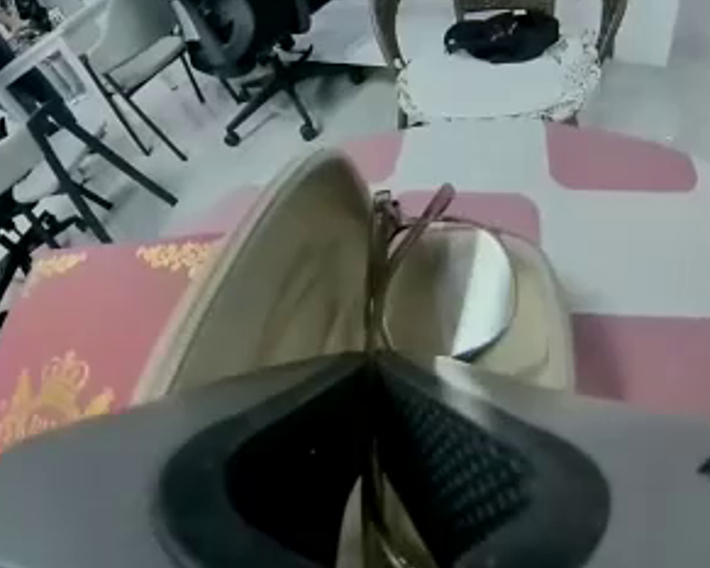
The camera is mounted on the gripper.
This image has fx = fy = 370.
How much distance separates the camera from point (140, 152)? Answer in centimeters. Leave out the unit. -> 179.1
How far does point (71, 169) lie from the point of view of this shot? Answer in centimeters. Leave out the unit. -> 98.7
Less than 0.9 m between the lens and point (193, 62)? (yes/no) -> no
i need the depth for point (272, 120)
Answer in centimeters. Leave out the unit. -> 151.2
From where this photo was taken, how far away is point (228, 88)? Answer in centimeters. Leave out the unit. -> 168.1
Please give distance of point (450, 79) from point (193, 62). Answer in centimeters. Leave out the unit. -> 105.1
